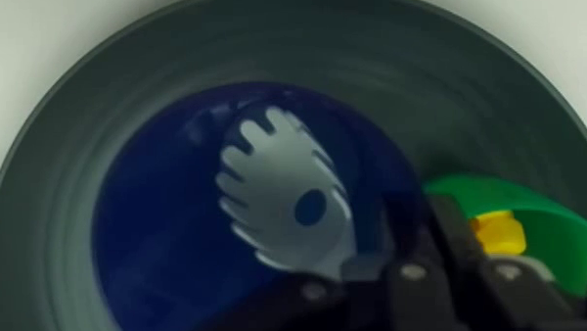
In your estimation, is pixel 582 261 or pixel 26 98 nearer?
pixel 582 261

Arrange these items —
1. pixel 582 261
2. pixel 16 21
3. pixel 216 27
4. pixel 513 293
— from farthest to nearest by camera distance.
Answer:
pixel 16 21 > pixel 216 27 > pixel 582 261 > pixel 513 293

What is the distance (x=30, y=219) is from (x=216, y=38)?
0.104 metres

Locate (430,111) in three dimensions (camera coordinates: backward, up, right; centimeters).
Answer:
(-28.7, 2.2, 5.5)

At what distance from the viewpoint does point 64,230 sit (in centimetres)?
29.6

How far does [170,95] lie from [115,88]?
2.3 centimetres

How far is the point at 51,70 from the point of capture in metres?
0.293

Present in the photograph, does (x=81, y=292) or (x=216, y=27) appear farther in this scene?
(x=81, y=292)

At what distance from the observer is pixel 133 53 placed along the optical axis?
0.850 feet

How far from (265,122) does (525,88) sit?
0.399 ft

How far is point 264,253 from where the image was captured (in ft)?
0.626

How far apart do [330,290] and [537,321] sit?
0.109ft

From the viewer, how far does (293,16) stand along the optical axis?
262mm

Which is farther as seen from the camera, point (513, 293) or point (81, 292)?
point (81, 292)

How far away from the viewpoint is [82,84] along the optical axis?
0.853ft

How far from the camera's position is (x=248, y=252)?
0.631 ft

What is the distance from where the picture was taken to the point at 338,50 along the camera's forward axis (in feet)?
0.905

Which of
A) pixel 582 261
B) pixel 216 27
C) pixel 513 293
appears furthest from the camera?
pixel 216 27

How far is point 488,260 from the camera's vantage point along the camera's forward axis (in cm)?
13.5

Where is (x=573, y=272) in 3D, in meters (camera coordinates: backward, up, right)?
(-0.247, -0.037, 0.096)

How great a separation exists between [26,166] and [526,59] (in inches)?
7.84

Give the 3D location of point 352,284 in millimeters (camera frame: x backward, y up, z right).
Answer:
(-134, -22, 11)

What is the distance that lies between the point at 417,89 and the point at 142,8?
0.373ft
